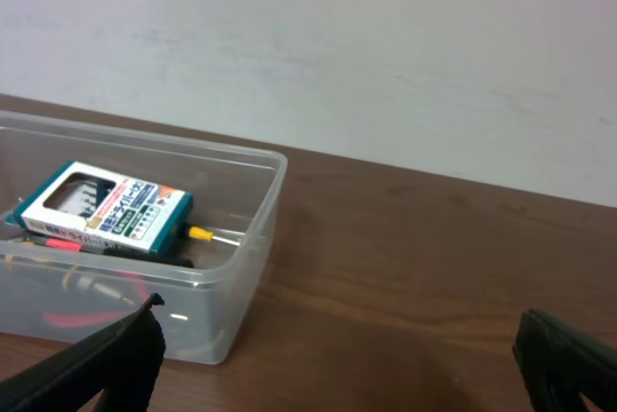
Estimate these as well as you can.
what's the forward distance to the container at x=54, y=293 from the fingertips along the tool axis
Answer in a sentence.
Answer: The approach depth from the fingertips to the container at x=54, y=293 is about 4.7 in.
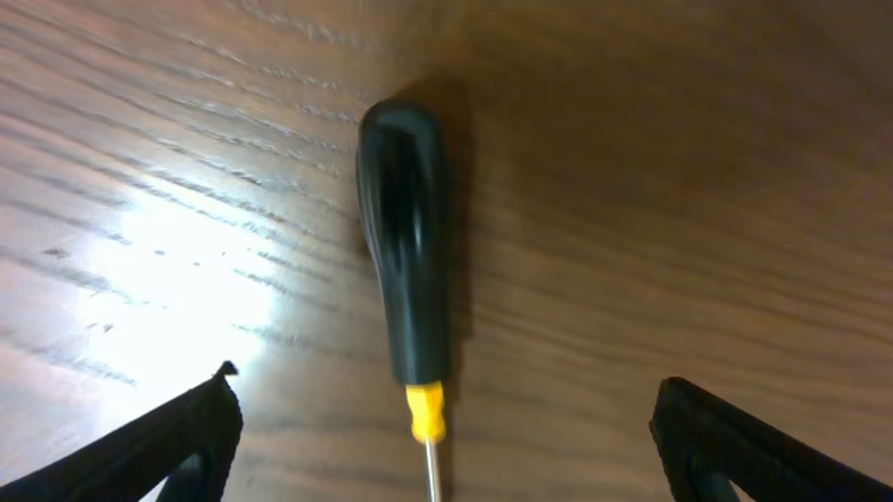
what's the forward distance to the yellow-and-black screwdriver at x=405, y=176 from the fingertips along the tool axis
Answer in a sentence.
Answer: The approach depth from the fingertips to the yellow-and-black screwdriver at x=405, y=176 is about 1.3 in.
